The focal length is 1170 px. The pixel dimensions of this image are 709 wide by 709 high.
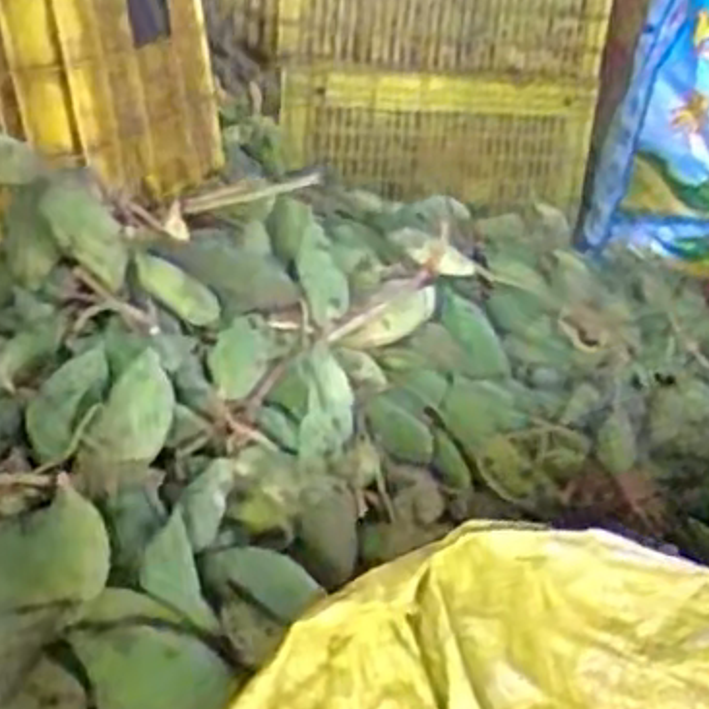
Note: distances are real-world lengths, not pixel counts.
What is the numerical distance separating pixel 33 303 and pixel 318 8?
1107 mm

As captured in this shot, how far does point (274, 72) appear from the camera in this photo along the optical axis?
1.783m

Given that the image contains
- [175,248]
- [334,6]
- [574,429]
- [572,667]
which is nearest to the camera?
[572,667]

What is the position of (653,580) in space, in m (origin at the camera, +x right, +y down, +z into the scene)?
(0.107, 0.081, 0.413)

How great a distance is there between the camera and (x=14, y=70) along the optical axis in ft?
3.391

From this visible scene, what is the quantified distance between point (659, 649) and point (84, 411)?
15.93 inches

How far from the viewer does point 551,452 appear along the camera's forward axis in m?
0.921

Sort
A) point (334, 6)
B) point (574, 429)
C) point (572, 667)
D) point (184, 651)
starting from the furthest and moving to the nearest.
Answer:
point (334, 6), point (574, 429), point (184, 651), point (572, 667)

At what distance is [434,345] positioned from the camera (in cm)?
93.2

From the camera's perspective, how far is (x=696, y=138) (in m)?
1.543

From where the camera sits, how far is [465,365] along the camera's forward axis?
0.949 metres

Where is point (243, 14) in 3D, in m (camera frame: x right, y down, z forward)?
(-0.175, -0.537, 1.866)

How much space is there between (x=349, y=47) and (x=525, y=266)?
0.720 metres

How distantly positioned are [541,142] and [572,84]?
4.11 inches

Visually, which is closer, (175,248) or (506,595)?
(506,595)

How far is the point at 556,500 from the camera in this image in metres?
0.911

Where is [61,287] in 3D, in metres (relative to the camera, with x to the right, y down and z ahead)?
(-0.191, -0.043, 0.774)

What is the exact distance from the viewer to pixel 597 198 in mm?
1733

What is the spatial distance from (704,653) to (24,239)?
54.5 cm

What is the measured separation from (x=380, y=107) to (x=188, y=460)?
1.186 meters

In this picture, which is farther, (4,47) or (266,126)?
(266,126)

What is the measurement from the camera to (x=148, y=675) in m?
0.611

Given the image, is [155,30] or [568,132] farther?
[568,132]
